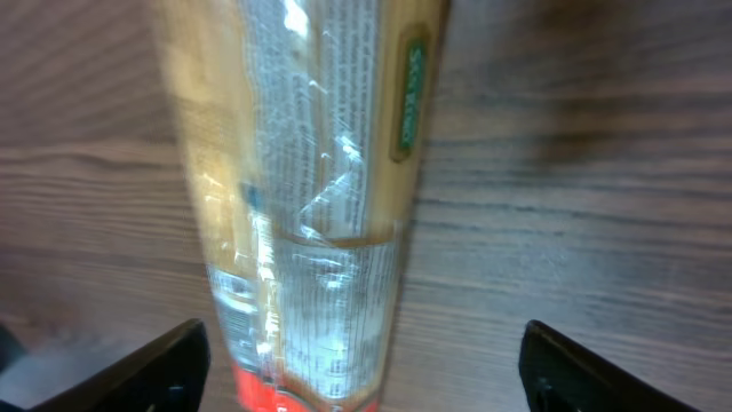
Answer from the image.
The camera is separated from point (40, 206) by 229 mm.
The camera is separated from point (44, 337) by 362 mm.
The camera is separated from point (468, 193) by 123 mm.
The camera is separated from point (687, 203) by 101 mm.
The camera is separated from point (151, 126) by 159 mm.
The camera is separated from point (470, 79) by 105 mm.
